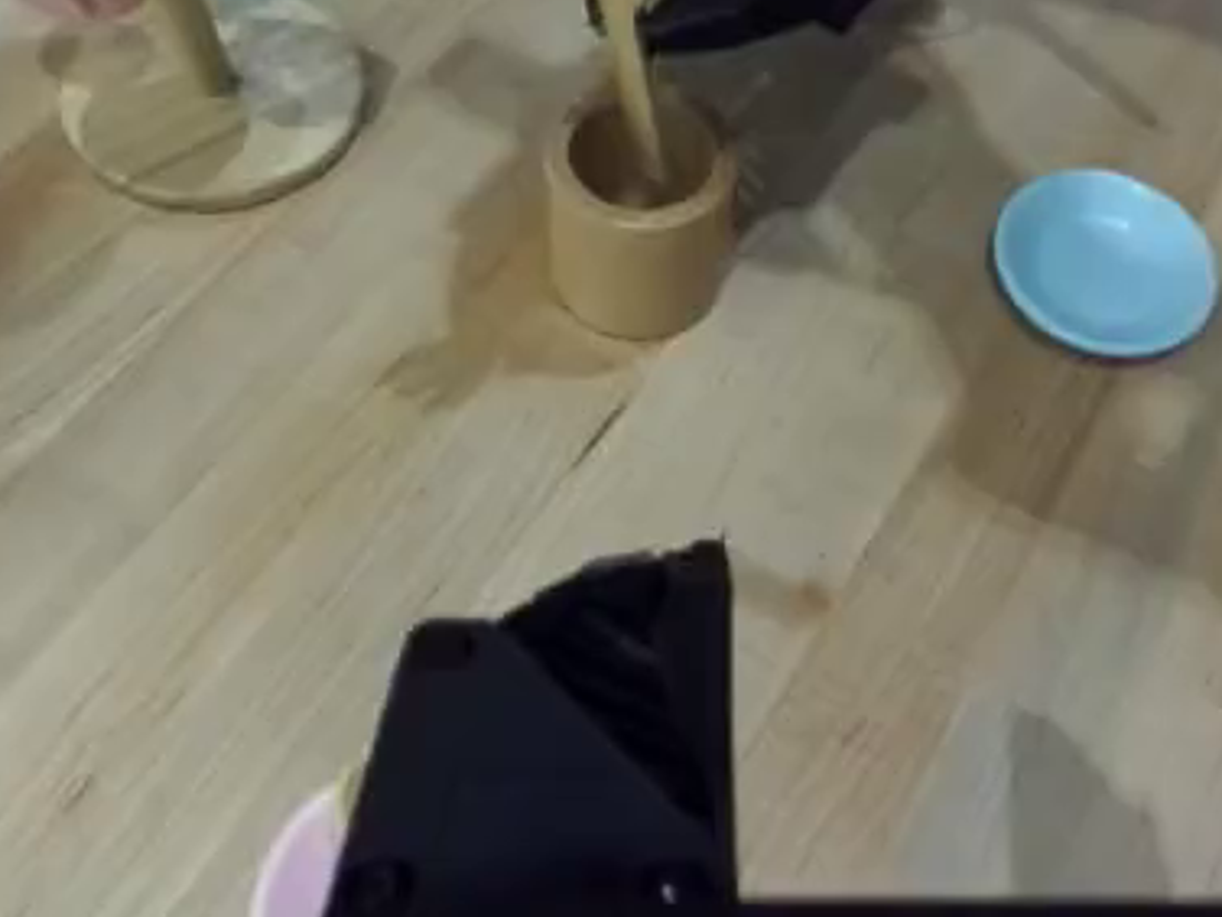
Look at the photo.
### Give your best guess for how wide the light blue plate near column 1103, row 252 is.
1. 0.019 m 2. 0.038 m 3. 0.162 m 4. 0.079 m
4

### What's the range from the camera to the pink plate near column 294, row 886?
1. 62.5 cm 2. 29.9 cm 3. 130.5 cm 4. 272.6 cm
2

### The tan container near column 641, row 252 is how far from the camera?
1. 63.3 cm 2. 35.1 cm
2

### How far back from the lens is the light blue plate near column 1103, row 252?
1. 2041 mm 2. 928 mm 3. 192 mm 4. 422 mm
4

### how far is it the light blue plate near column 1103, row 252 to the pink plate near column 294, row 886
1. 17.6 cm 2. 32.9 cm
2

